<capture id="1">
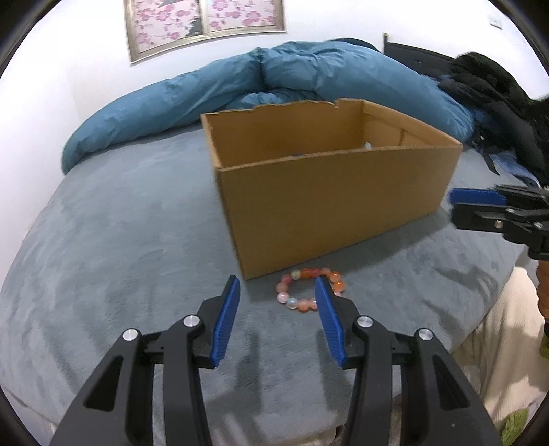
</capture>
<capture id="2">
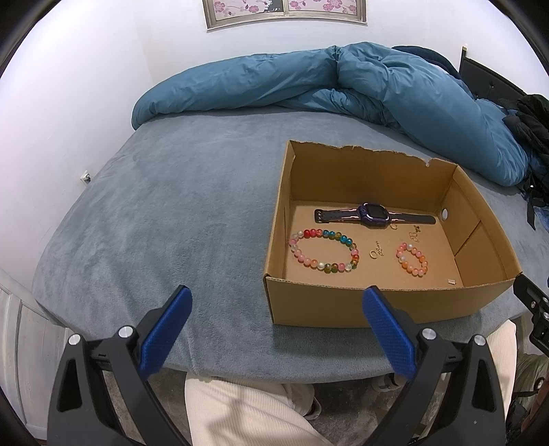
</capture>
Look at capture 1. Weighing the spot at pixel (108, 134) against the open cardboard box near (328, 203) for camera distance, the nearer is the open cardboard box near (328, 203).
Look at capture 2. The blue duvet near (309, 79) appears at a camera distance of 565mm.
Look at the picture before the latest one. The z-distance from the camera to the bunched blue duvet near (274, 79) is 544mm.
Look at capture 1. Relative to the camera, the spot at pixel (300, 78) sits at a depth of 475mm.
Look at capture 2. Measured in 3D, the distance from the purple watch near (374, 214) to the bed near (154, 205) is 393mm.
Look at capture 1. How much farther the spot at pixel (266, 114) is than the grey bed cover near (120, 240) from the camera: 60mm.
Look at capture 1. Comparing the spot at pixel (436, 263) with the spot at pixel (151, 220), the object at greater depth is the spot at pixel (151, 220).
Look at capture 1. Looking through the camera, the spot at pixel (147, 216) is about 267mm away.
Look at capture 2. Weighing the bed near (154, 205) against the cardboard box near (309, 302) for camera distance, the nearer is the cardboard box.
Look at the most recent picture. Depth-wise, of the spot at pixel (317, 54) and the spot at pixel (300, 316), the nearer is the spot at pixel (300, 316).
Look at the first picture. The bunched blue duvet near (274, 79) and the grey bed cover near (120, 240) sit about 622mm from each other.
